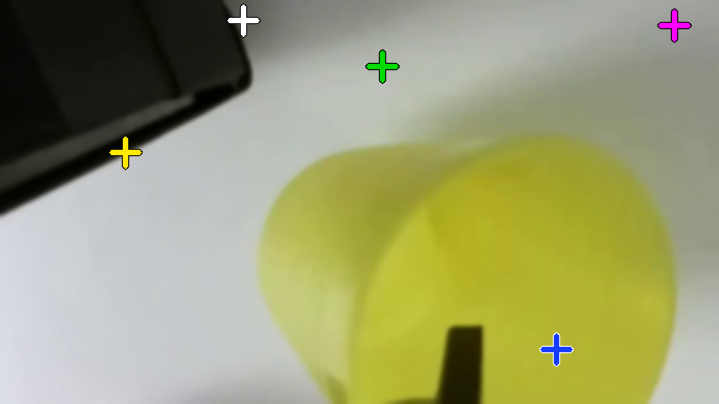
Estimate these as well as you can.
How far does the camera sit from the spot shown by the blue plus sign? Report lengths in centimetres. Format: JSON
{"result_cm": 18.0}
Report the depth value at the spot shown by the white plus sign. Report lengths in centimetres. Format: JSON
{"result_cm": 22.7}
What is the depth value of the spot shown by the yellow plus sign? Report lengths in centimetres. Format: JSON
{"result_cm": 18.7}
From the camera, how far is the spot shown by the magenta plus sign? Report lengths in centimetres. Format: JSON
{"result_cm": 19.2}
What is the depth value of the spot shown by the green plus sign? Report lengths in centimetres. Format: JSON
{"result_cm": 21.9}
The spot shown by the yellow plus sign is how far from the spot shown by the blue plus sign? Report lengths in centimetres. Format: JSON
{"result_cm": 10.6}
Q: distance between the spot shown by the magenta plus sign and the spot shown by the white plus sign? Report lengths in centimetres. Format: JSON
{"result_cm": 11.3}
